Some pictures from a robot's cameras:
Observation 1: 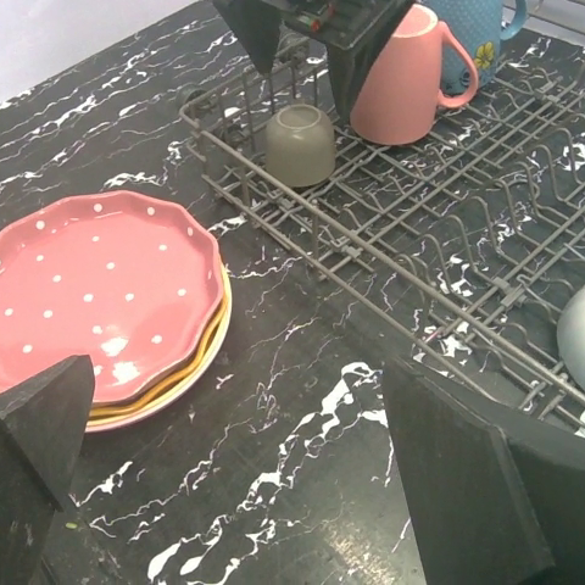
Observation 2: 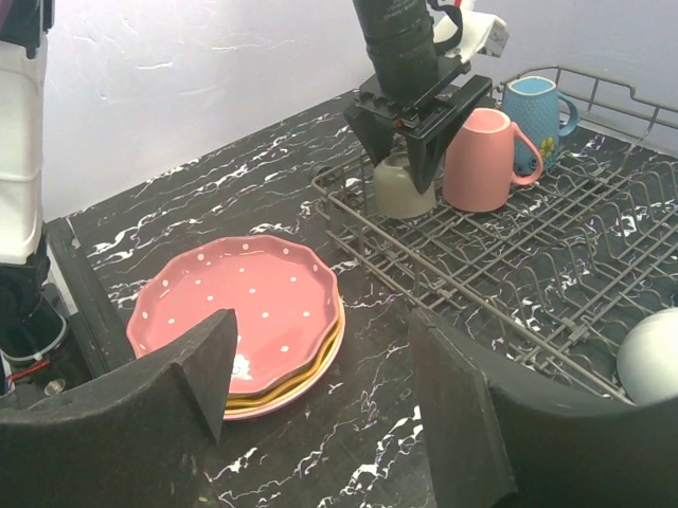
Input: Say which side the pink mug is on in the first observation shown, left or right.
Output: right
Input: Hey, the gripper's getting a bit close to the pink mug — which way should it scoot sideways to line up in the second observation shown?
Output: right
